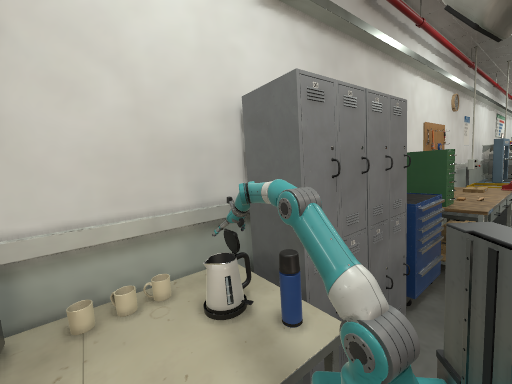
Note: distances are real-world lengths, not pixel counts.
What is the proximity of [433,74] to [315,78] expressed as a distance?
3.299 metres

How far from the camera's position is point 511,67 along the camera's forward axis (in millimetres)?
5198

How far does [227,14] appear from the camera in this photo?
4.489 ft

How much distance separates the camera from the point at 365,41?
2228 millimetres

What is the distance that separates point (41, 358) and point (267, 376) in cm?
74.1

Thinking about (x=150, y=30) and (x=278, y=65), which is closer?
(x=150, y=30)

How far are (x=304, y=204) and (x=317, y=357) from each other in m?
0.515

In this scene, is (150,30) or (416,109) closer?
(150,30)

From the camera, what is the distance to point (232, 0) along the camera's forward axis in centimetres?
138.3

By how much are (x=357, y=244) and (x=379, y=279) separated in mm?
432

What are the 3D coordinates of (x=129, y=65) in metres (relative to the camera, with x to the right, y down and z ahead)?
(-0.592, -0.592, 1.080)

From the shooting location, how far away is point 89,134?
1.002m

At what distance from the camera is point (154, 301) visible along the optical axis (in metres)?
1.041

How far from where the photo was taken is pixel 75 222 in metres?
0.988

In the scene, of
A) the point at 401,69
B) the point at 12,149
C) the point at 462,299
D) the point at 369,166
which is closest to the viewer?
the point at 462,299

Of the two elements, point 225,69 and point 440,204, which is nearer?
point 225,69

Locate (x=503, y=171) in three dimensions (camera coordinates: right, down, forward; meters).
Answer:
(5.385, -0.446, 5.019)

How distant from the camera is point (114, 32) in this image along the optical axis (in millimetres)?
1038

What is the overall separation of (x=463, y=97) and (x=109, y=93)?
5.908 meters

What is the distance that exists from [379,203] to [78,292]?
1.743 meters

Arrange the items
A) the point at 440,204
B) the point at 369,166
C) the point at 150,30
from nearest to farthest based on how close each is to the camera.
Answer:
the point at 150,30
the point at 369,166
the point at 440,204

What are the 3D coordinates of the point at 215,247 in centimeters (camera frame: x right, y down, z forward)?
(-24.5, 33.6, 139.5)

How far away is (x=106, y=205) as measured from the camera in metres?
1.052
